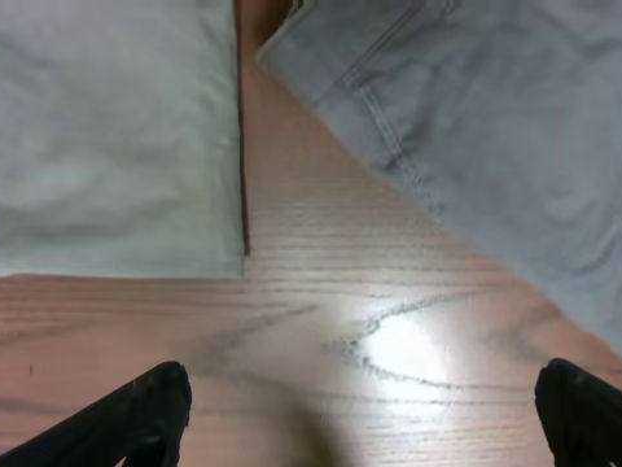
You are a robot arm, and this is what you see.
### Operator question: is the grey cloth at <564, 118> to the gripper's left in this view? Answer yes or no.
No.

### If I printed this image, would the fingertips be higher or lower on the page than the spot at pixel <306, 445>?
Higher.

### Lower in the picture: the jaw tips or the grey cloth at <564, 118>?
The jaw tips.

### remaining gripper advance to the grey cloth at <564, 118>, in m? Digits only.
0.18

